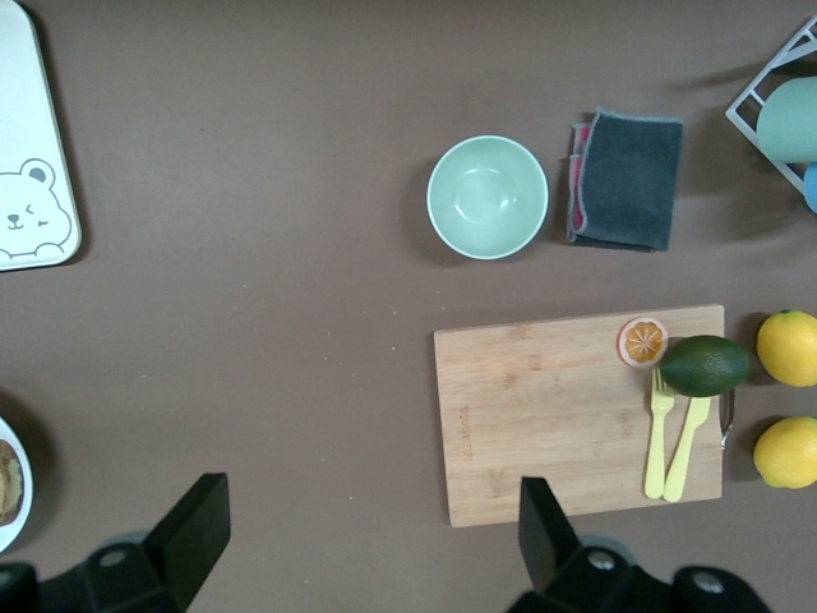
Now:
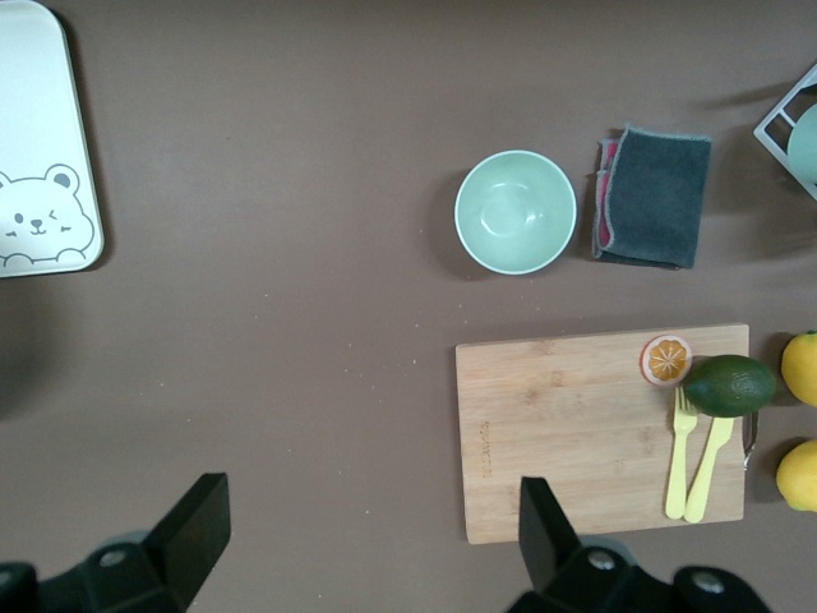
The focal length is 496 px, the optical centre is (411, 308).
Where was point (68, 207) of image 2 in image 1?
[44, 201]
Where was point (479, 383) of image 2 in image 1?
[458, 368]
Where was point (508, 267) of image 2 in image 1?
[482, 252]
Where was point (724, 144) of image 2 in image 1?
[696, 126]
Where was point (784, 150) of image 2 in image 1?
[754, 130]
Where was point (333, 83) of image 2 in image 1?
[305, 72]
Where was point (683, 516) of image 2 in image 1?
[662, 496]
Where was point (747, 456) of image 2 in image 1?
[724, 435]
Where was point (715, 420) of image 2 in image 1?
[692, 401]
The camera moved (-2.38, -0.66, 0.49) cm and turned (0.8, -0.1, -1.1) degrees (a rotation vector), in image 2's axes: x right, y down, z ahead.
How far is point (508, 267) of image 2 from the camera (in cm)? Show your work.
In image 1: (482, 252)
Lens distortion: small
With the camera's turn undone = (482, 252) rotated by (-0.8, 0.1, 1.1) degrees = (484, 260)
Shift in x = 484 - 508 = -24 px
Pixels from centre = 484 - 411 = 73 px
Depth = (focal length × move right - pixels from centre × move ahead) / shift = (496 × (-2.38) - 73 × 0.49) / (-24) = (-1180.48 - 35.77) / (-24) = -1216.25 / (-24) = 50.7 cm
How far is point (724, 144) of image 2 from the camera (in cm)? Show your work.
In image 1: (696, 126)
Lens distortion: small
With the camera's turn undone = (696, 126) rotated by (-0.8, 0.1, 1.1) degrees = (699, 139)
Shift in x = 699 - 724 = -25 px
Pixels from centre = 699 - 411 = 288 px
Depth = (focal length × move right - pixels from centre × move ahead) / shift = (496 × (-2.38) - 288 × 0.49) / (-25) = (-1180.48 - 141.12) / (-25) = -1321.6 / (-25) = 52.9 cm
